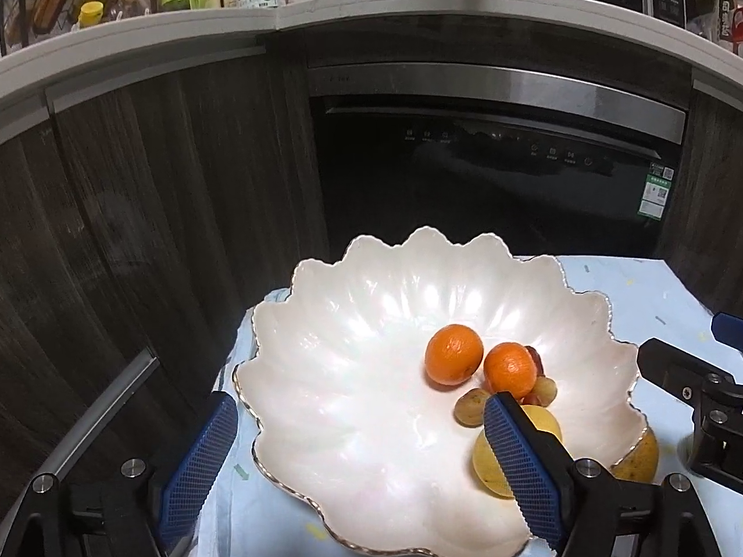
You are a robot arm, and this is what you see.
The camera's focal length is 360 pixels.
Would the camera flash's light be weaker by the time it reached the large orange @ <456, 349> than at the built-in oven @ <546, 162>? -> no
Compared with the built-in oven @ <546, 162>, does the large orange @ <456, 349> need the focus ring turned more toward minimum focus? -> yes
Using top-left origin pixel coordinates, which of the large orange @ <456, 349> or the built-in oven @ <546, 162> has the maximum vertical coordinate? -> the large orange
